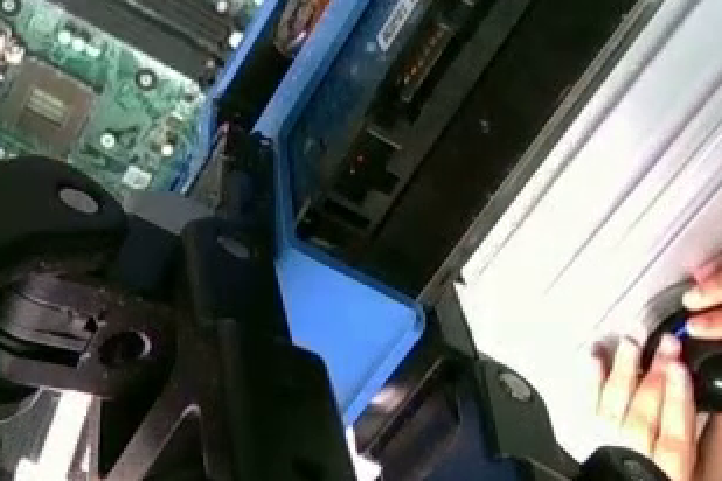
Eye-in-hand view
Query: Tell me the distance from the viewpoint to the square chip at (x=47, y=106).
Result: About 47.3 centimeters from the camera.
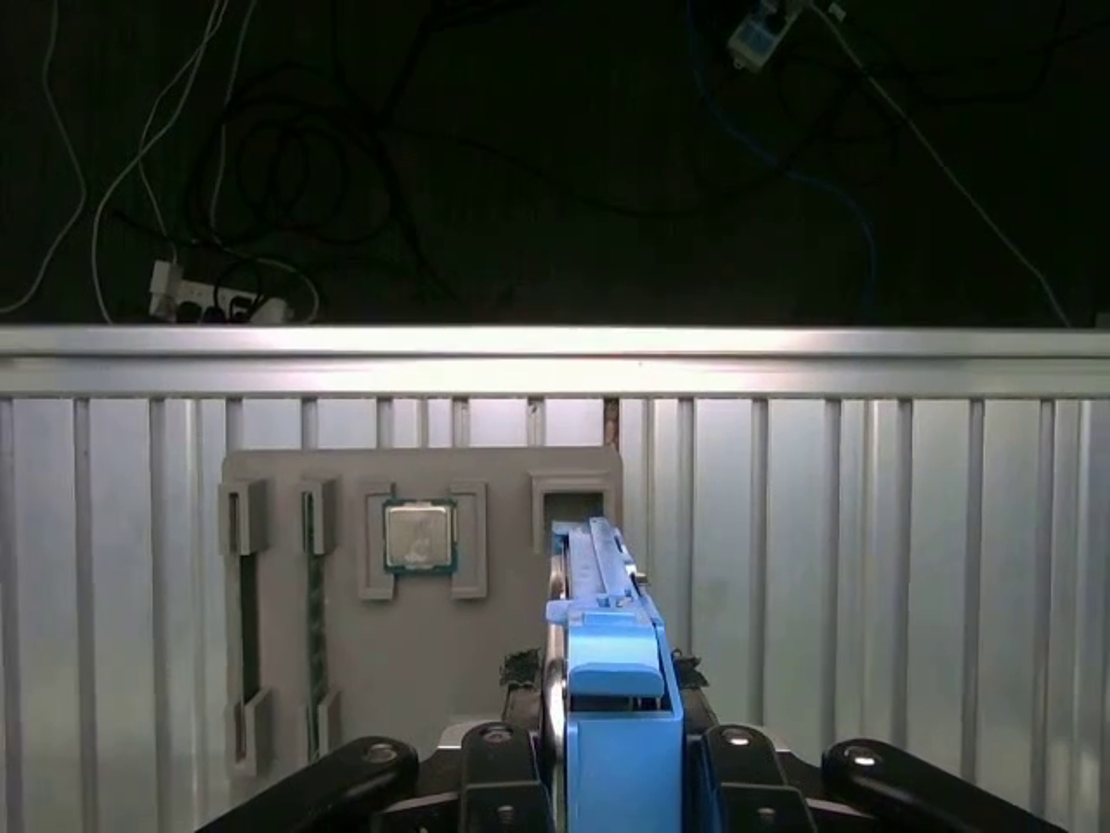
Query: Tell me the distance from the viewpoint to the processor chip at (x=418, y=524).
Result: About 34.1 centimeters from the camera.
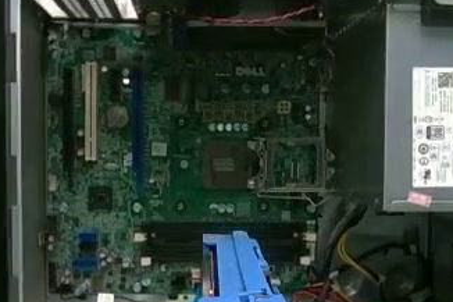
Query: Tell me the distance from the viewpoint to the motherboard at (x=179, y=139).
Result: About 49.1 centimeters from the camera.
